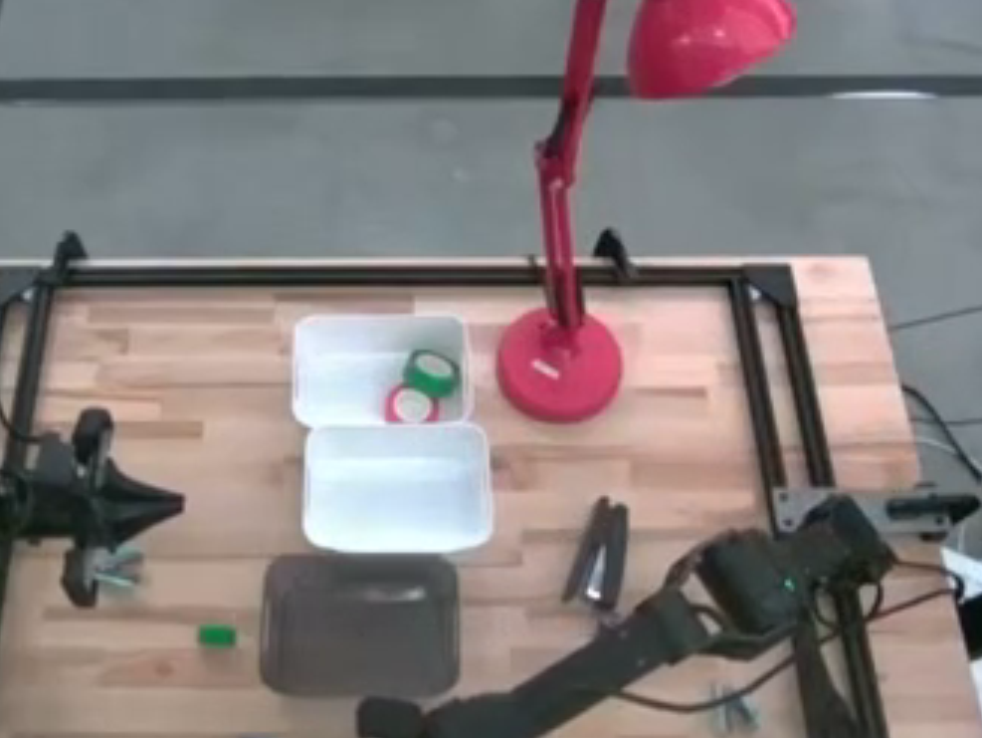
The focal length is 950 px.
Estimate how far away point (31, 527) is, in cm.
86.1
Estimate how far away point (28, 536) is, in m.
0.870
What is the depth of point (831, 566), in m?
0.815
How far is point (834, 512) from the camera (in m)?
0.896
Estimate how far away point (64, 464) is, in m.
0.823
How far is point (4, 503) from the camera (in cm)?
85.7
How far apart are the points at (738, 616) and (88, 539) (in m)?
0.552
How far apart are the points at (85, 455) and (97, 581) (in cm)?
12.3
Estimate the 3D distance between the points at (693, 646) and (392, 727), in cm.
32.6
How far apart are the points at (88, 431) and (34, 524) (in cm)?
9.9
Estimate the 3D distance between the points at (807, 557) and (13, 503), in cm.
69.1
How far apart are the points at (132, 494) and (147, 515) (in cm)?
2.8
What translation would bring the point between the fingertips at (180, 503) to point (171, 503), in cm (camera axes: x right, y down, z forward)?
-0.9, 0.0, 0.4
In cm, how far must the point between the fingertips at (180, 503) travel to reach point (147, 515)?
3.3
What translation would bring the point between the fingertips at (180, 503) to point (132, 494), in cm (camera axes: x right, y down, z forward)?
-4.4, -0.9, -0.5
